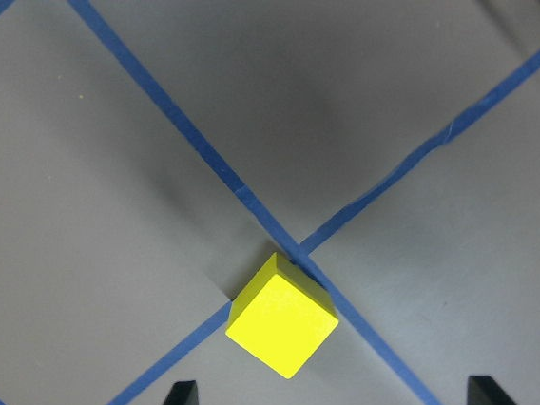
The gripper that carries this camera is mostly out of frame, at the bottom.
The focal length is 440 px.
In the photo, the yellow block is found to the left of the gripper.
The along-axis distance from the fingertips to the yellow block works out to 0.099 metres.
